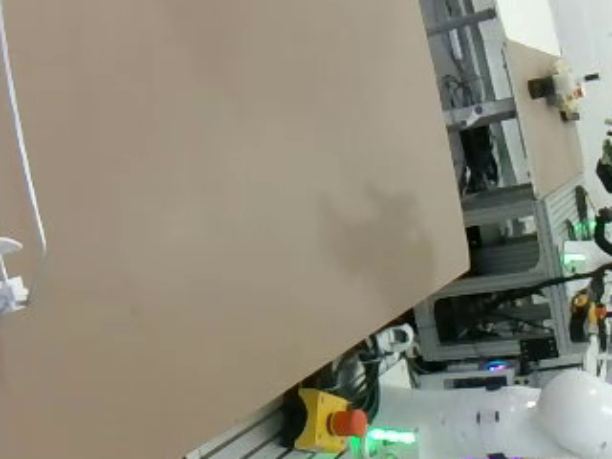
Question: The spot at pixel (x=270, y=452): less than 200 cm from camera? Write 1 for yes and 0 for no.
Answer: 1

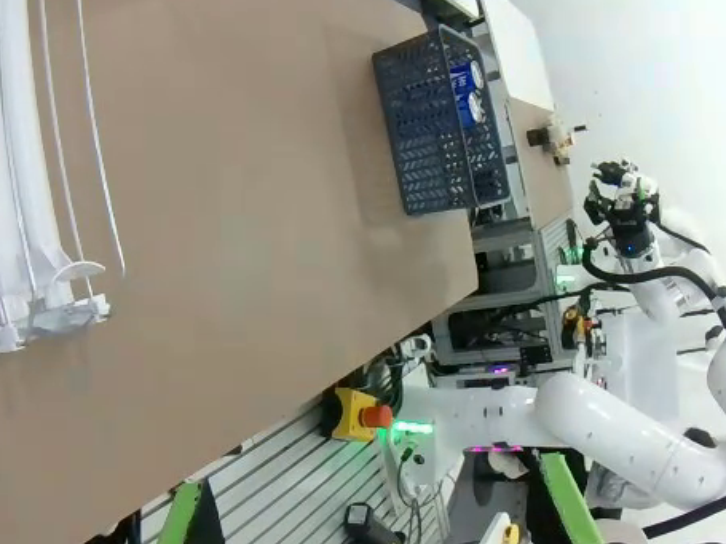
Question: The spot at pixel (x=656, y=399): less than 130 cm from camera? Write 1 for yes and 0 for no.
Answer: 0

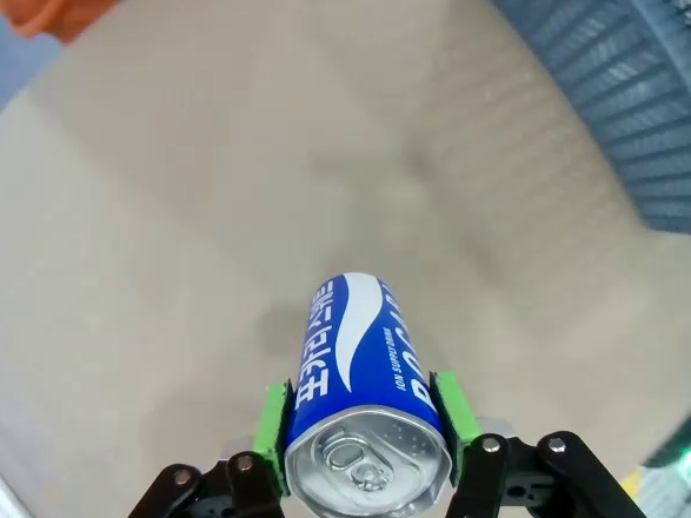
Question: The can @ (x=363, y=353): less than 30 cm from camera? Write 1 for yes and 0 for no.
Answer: 1

